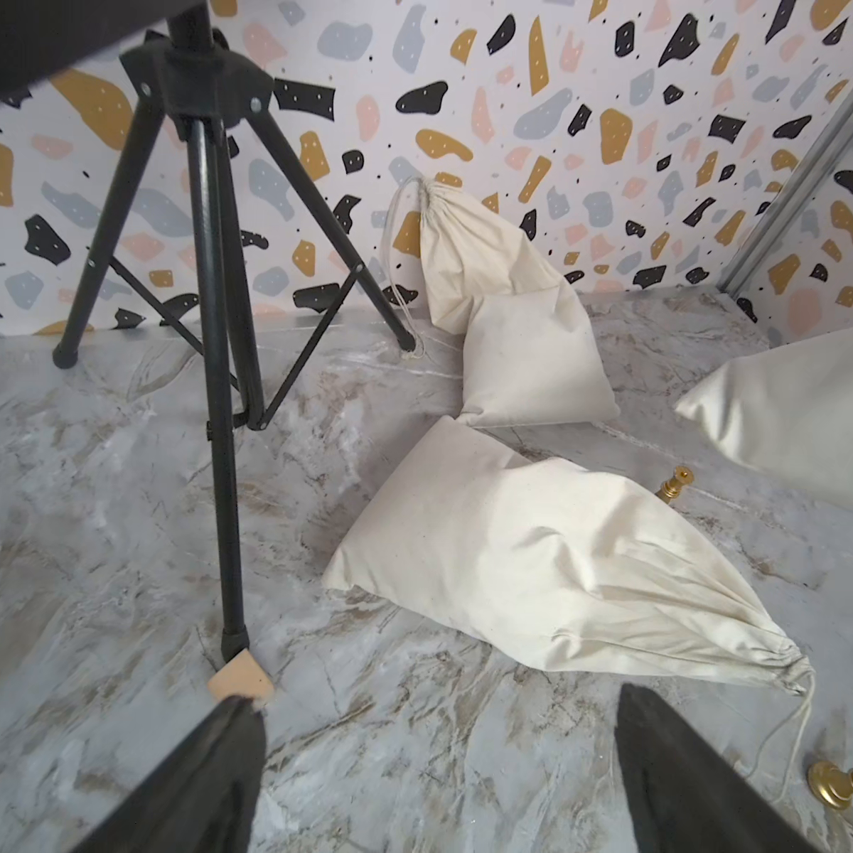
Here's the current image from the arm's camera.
**How far forward is the drawstring near (801, 712), measured from the fingertips along where the gripper points? In millimetres, please. Number only.**
194

**According to the camera on the gripper, do we move up or down to point at the stand leg near (204, 149)?**
up

**How far is the bag near (531, 357) from the end of the gripper fingers? In millimetres, please. Number only.**
383

**I need to center on the drawstring near (801, 712). Shift left or right?**
right

